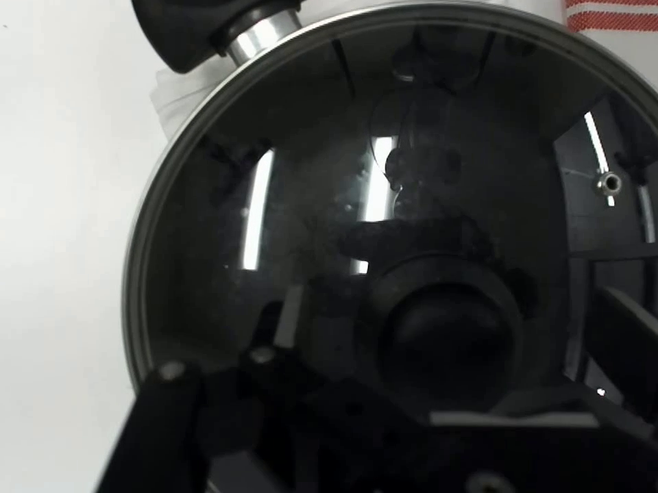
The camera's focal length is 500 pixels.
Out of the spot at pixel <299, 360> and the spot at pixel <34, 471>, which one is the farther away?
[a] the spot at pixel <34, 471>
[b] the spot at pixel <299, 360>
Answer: a
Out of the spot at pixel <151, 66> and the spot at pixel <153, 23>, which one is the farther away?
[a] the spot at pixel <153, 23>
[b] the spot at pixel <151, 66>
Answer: b
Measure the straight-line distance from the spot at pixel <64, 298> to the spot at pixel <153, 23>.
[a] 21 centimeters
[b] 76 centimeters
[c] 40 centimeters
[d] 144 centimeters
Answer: a
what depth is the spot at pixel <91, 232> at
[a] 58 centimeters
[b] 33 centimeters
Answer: b
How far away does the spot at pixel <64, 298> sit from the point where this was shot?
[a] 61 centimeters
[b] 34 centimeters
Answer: b
